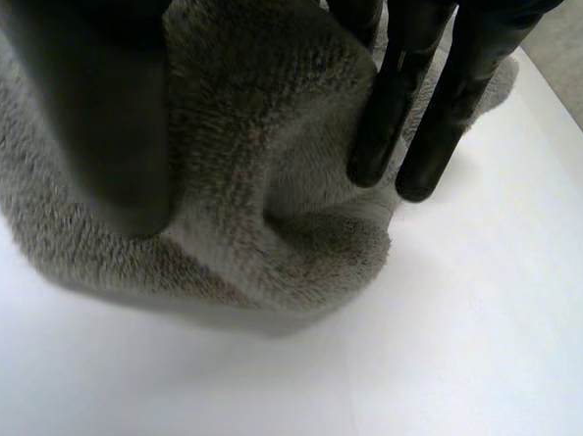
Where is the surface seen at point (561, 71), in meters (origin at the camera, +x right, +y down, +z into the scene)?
(0.482, -0.263, 0.681)

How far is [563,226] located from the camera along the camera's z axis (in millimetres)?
417

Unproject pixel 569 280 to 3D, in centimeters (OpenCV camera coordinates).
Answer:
(26.6, 6.0, 36.6)

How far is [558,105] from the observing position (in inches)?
25.72

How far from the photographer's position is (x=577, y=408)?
27.6cm

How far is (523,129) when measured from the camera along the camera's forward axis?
0.520 m

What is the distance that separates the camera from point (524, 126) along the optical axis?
52.7cm

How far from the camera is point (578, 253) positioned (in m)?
0.400

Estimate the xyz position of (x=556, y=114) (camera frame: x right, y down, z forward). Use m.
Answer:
(0.430, -0.169, 0.619)

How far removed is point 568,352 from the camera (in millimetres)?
307

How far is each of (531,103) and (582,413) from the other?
1.573 ft

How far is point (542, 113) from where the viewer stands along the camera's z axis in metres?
0.591

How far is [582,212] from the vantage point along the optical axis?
45.4 centimetres
